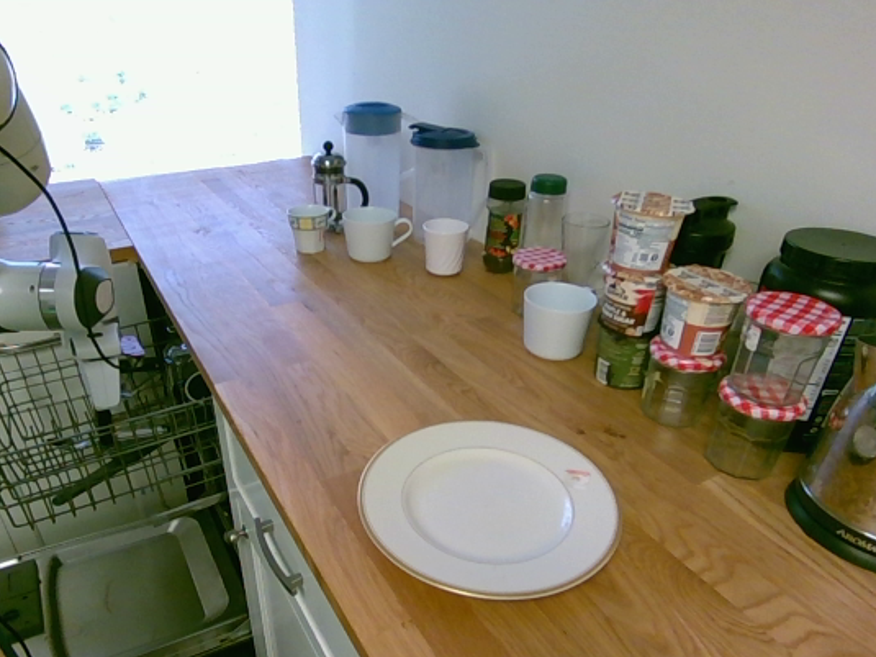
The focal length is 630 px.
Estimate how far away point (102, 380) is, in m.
0.947
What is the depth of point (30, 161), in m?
0.682
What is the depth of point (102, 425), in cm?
105.4
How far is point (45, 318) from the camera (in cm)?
86.0
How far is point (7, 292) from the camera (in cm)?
84.2
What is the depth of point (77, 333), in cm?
95.6
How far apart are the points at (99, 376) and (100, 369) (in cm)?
1.0
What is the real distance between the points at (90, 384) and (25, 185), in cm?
33.1
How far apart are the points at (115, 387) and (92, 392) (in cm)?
3.3
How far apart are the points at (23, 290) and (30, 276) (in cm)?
2.3
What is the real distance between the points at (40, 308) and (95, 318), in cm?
7.0
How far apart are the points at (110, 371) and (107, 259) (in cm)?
17.1
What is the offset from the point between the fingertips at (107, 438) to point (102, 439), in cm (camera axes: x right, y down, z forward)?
-0.3, 0.2, -1.2
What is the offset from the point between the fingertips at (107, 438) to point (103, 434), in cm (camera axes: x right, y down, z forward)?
0.1, -0.7, -1.6
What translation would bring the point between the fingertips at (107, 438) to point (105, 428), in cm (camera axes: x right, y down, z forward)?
0.6, -1.8, -2.1
